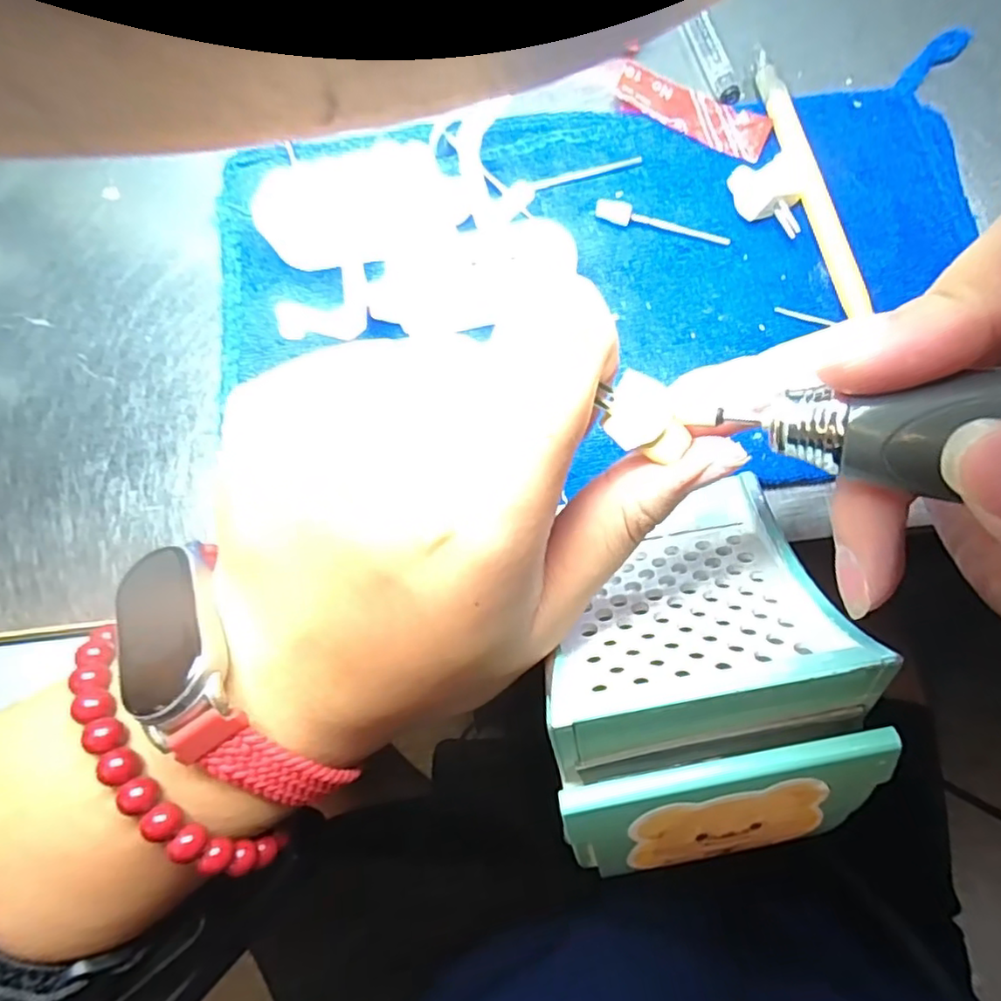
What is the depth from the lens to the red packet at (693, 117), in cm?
23.0
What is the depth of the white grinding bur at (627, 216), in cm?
22.0
